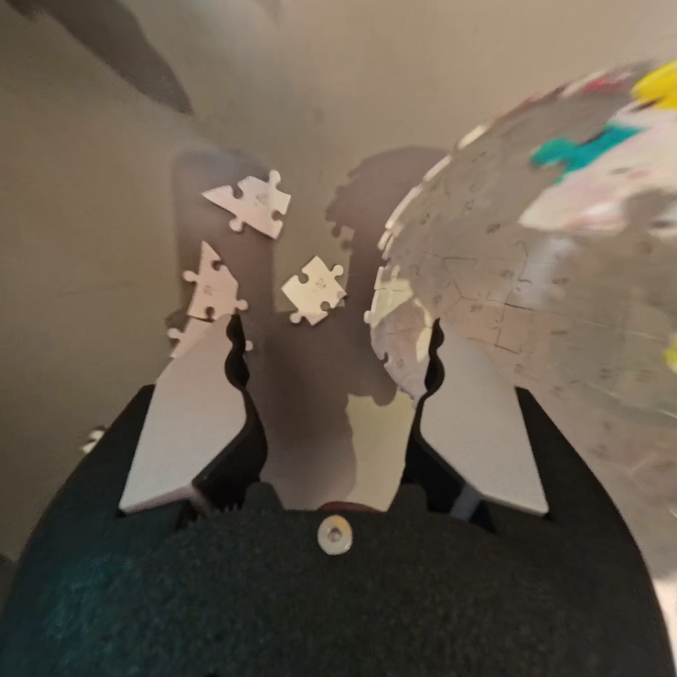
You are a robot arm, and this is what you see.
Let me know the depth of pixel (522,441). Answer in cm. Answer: 7.0 cm
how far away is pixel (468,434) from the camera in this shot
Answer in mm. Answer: 72 mm
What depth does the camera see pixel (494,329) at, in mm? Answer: 86 mm
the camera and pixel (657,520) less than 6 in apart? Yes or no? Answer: yes
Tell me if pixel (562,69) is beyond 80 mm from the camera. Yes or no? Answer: yes
